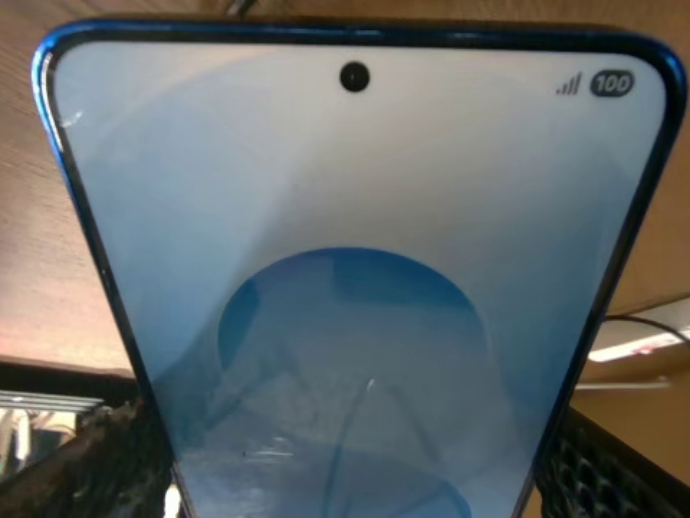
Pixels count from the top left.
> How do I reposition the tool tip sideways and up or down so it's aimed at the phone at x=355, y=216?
0.0 inches left, 1.9 inches up
